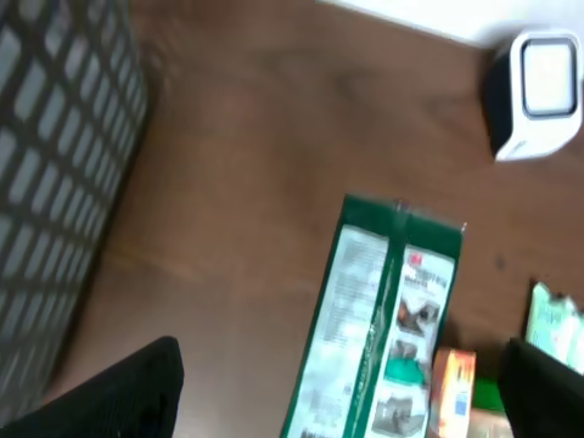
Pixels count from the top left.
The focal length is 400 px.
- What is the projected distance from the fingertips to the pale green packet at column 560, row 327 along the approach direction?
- Approximately 25.3 centimetres.
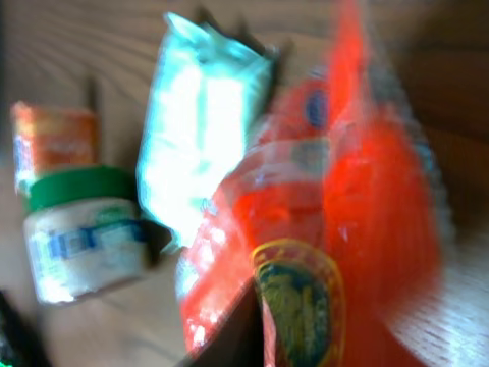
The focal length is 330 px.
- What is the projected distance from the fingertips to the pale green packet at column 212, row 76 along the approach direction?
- Approximately 9.8 centimetres.
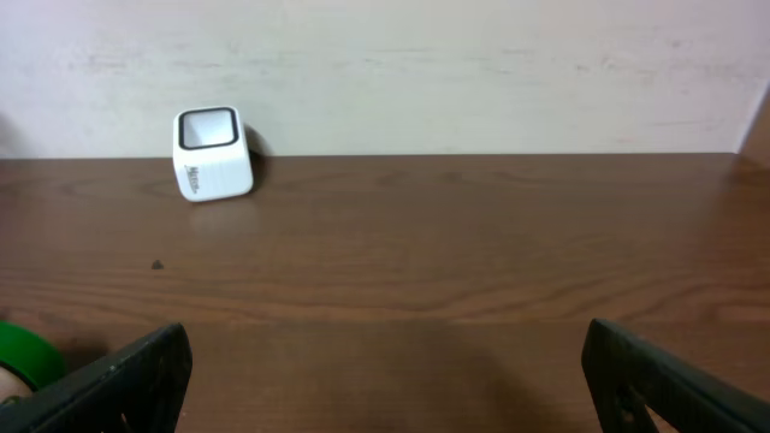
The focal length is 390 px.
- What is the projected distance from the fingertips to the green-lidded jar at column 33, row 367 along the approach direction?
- Approximately 10.1 centimetres.
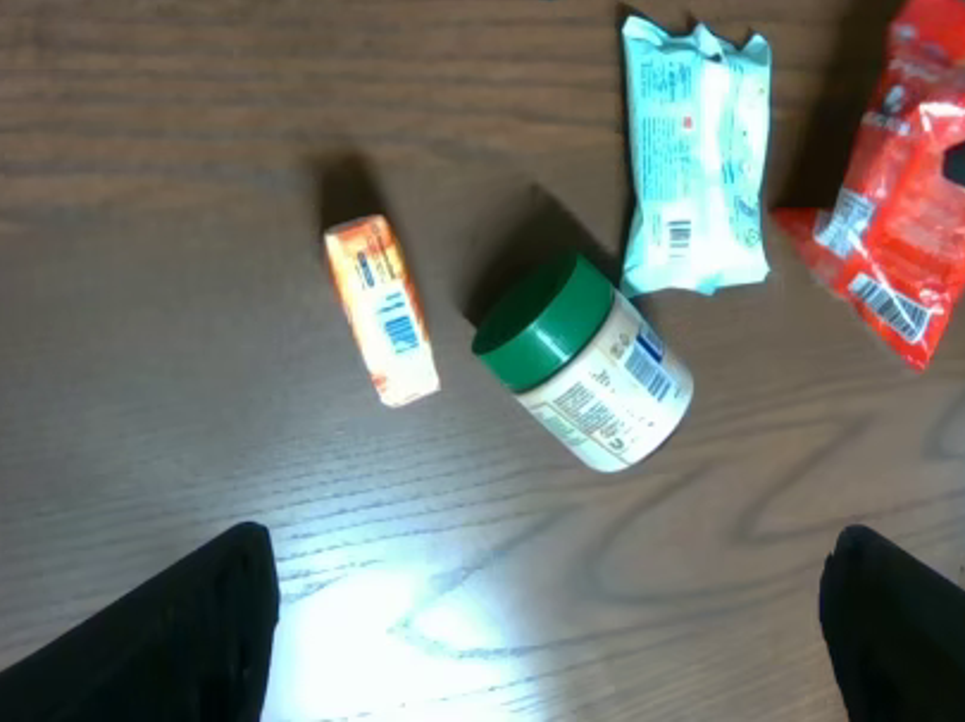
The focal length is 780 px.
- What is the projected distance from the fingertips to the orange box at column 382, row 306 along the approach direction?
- Approximately 20.1 centimetres.
